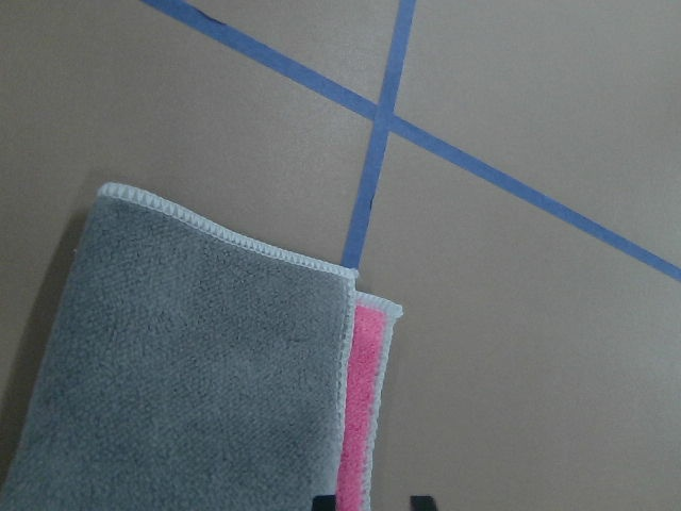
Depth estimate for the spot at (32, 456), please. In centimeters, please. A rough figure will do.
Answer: In this image, the depth of the spot at (32, 456) is roughly 17 cm.
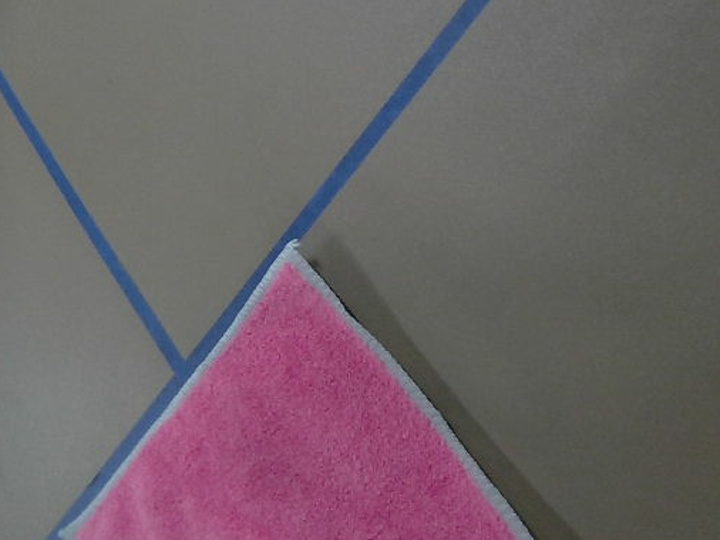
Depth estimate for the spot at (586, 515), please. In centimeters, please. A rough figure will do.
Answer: In this image, the depth of the spot at (586, 515) is roughly 25 cm.
